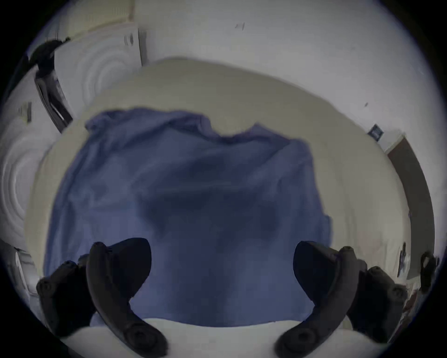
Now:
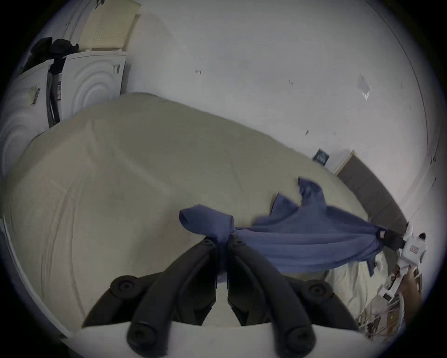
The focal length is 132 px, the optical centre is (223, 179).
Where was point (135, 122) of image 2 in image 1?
[186, 101]
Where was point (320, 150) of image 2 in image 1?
[375, 125]
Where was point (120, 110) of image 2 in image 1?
[150, 85]
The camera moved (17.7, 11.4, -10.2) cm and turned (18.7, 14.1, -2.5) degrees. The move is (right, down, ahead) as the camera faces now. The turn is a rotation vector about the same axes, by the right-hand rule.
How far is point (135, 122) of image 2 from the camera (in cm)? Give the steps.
Same point in image 1: (186, 101)
Lens distortion: too large to triangulate
Estimated depth ≈ 39.2 cm
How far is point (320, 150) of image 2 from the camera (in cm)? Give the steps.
Same point in image 1: (375, 125)
Lens distortion: too large to triangulate
Estimated depth ≈ 100.7 cm
